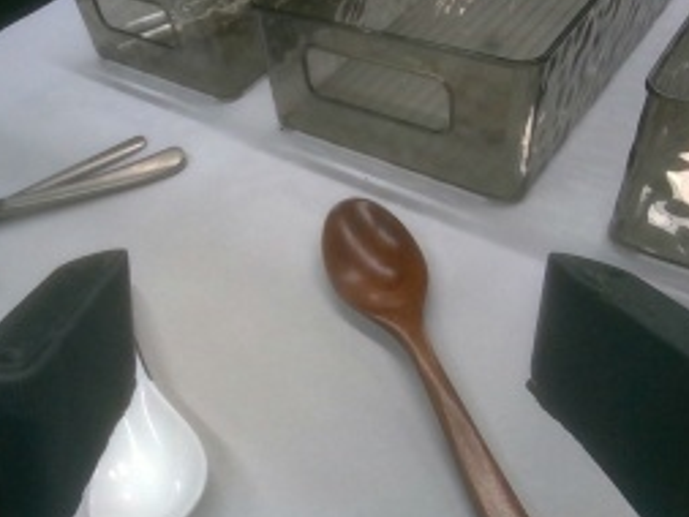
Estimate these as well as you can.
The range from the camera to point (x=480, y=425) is 0.220m.
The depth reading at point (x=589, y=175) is 0.299m.
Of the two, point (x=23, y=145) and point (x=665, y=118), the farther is point (x=23, y=145).
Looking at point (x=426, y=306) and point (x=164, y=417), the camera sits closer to point (x=164, y=417).
